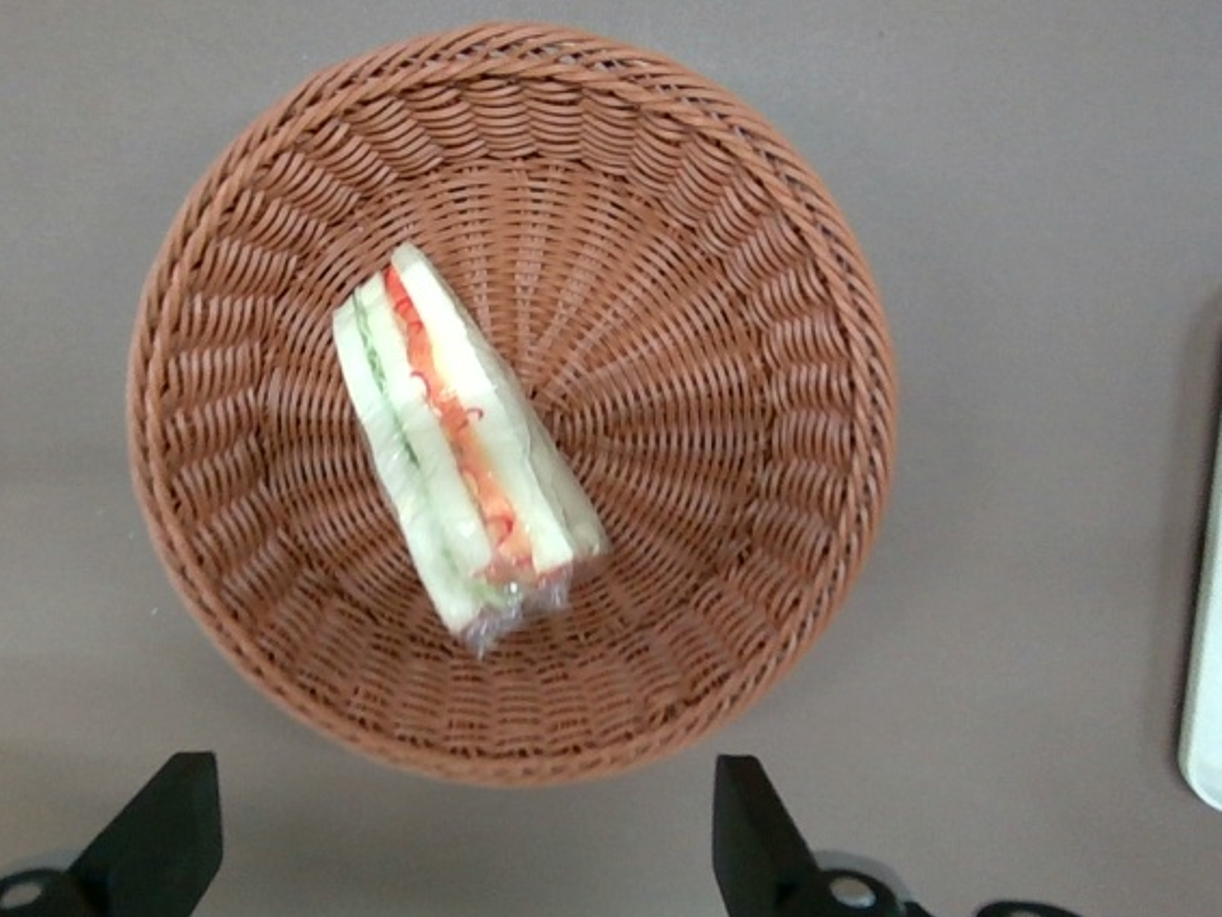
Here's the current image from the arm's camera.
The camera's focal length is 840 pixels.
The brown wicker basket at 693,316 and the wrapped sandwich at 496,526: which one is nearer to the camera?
the wrapped sandwich
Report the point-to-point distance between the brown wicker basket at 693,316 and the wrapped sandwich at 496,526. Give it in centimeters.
14.3 cm
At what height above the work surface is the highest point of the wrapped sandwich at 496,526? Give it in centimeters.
13.1 cm
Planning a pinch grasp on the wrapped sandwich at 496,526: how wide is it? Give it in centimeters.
5.7 cm
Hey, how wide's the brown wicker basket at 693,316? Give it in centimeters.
28.8 cm
